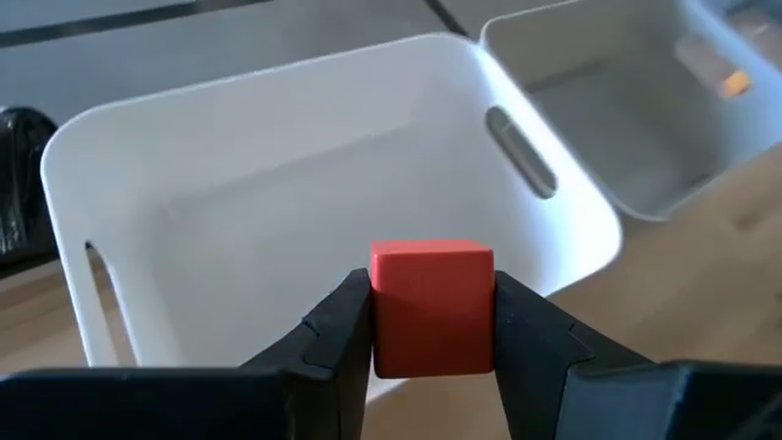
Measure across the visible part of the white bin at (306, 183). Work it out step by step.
Physical size ~ 19.7 cm
Edges: (61, 259), (564, 146)
Apparent size = sqrt((564 - 61)**2 + (259 - 146)**2) = 516 px
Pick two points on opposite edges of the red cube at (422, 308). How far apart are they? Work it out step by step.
Physical size ~ 2.7 cm
Edges: (375, 310), (494, 306)
Apparent size = sqrt((494 - 375)**2 + (310 - 306)**2) = 119 px
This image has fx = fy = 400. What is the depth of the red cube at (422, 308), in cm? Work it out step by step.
Distance from the camera = focal length * physical size / apparent size = 400 * 2.7 / 119 = 9.1 cm
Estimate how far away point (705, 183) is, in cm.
29.6
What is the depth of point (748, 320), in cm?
25.7
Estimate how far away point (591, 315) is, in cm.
23.6
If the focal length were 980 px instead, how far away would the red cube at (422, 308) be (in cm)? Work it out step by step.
Distance from the camera = focal length * physical size / apparent size = 980 * 2.7 / 119 = 22.2 cm
